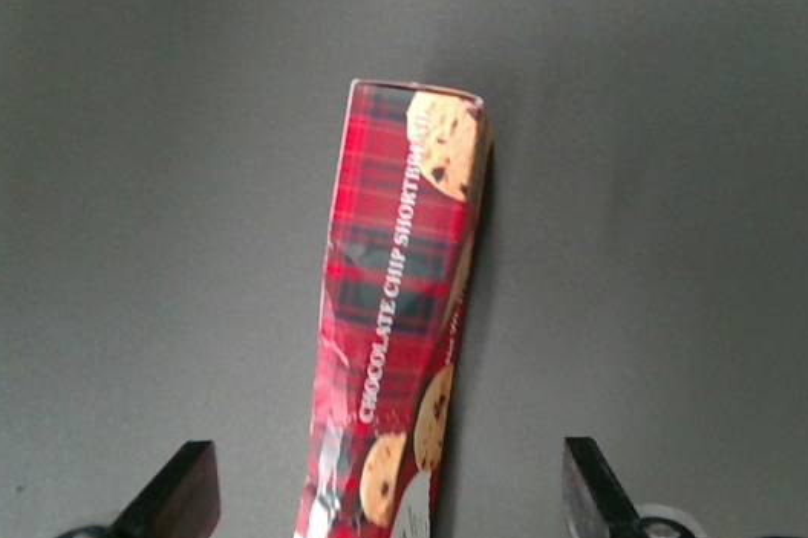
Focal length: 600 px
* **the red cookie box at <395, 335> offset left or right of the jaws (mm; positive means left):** -2
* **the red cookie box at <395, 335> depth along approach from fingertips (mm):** 19
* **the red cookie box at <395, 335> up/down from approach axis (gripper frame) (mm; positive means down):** -24
